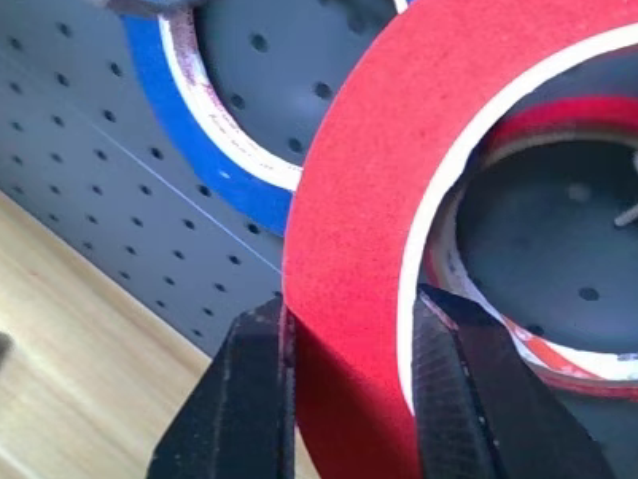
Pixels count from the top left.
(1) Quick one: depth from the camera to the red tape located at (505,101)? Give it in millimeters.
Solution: Depth: 91 mm.
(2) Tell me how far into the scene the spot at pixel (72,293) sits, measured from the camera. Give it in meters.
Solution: Approximately 0.315 m.
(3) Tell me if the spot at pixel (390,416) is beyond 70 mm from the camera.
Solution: Yes.
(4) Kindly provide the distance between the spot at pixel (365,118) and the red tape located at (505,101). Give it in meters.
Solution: The distance is about 0.020 m.
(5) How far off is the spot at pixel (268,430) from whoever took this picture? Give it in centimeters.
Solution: It's roughly 6.5 cm from the lens.
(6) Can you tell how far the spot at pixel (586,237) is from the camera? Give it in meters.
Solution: 0.149 m.
